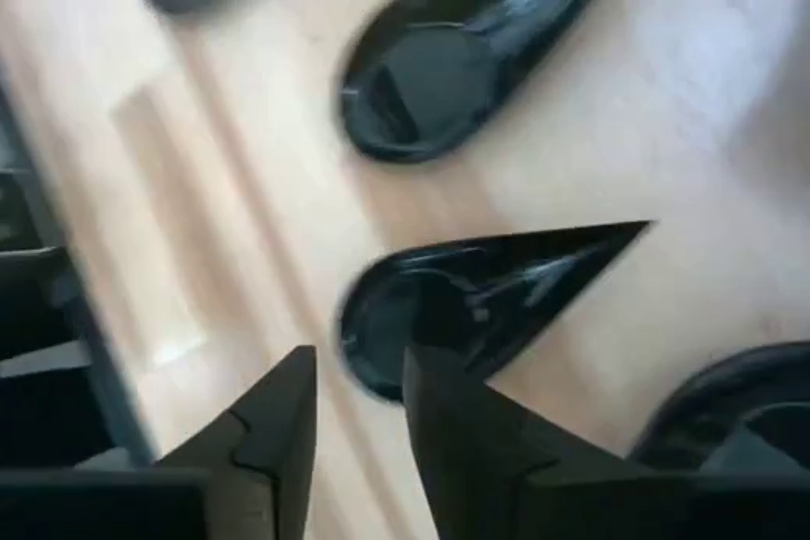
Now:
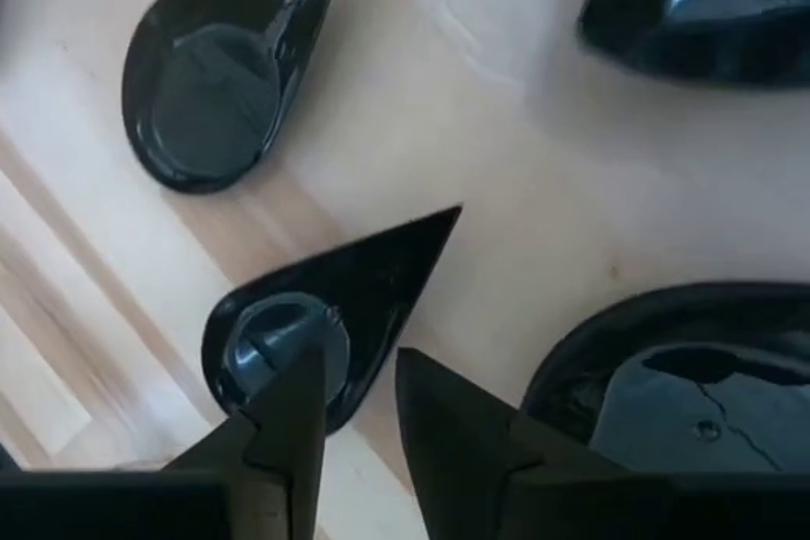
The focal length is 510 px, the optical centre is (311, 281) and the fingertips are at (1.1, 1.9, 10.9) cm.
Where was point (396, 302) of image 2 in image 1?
[548, 298]
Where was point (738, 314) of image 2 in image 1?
out of view
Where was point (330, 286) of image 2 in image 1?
[482, 271]
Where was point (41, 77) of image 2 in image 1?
[267, 31]
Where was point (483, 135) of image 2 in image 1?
[676, 169]
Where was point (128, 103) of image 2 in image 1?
[349, 65]
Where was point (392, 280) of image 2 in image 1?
[550, 277]
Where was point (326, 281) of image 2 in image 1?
[480, 266]
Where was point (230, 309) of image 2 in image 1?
[376, 272]
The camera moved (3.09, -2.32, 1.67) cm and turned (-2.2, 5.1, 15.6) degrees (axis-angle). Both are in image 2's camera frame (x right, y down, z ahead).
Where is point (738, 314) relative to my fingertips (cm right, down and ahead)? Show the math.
Same point in image 1: out of view, so can't triangulate
Depth by eye ≈ 10.7 cm
Right of the camera = (x − centre x) × depth ÷ focal length = (738 − 311) × 10.7 ÷ 510 = 9.0 cm
Down from the camera = (y − centre y) × depth ÷ focal length = (314 − 281) × 10.7 ÷ 510 = 0.7 cm
Offset = (right, down, depth) − fingertips = (9.0, 0.7, 10.7) − (1.1, 1.9, 10.9) = (7.9, -1.2, -0.2) cm
Between the fingers? no
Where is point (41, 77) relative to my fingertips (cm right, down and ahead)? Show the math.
Same point in image 1: (267, 31)
Lens distortion: small
With the camera's turn undone = (267, 31) rotated by (2.2, -5.1, -15.6) degrees = (149, 30)
Shift in x = 149 − 41 = 108 px
Pixels from centre = 149 − 311 = -162 px
Depth = (focal length × move right − pixels from centre × move ahead) ÷ shift = (510 × 3.09 − (-162) × 1.67) ÷ 108 = (1575.9 − (-270.54)) ÷ 108 = 1846.44 ÷ 108 = 17.1 cm
Right of the camera ≈ -9.2 cm
Down from the camera ≈ -6.9 cm
Offset = (right, down, depth) − fingertips = (-9.2, -6.9, 17.1) − (1.1, 1.9, 10.9) = (-10.3, -8.8, 6.2) cm
Between the fingers? no
